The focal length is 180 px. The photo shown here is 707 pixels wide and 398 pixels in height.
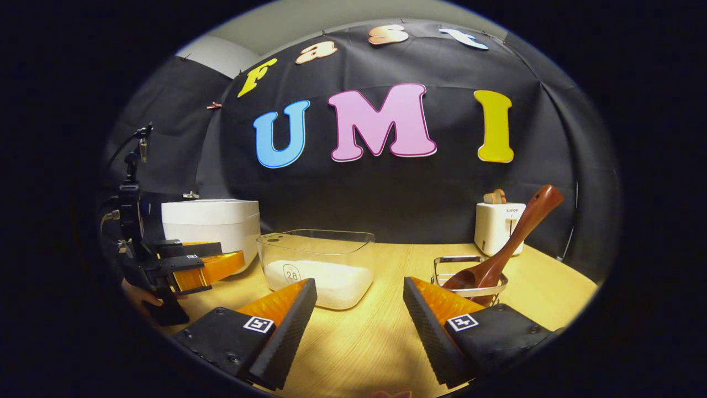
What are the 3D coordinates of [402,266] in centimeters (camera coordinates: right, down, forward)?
(12.1, 18.3, 42.0)

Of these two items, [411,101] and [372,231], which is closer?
[411,101]

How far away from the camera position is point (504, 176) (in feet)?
1.50

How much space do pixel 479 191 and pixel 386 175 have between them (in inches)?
13.39

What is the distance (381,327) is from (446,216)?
0.49 m

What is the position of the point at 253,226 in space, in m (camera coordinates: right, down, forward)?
(-0.262, 0.065, 0.401)

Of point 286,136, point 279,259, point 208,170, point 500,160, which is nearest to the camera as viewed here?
point 279,259

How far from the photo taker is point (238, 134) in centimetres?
71.6

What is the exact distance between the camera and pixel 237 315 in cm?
6.2

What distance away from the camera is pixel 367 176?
60.3cm

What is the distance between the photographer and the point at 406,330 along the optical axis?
0.17m

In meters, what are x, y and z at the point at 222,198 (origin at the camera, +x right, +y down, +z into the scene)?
(-0.778, -0.041, 0.829)

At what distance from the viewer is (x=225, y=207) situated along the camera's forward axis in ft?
1.00

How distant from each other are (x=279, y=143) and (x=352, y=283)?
26.45 inches

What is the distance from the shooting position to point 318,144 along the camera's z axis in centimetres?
61.7

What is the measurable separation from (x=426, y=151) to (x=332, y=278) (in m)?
0.50

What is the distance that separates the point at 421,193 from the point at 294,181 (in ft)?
1.60

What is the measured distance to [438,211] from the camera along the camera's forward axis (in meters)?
0.57

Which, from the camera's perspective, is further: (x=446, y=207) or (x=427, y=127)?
(x=446, y=207)

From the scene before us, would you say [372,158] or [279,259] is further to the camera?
[372,158]

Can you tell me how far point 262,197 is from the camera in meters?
0.75

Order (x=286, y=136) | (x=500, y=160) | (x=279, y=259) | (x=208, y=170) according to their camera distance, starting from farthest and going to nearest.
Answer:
1. (x=208, y=170)
2. (x=286, y=136)
3. (x=500, y=160)
4. (x=279, y=259)
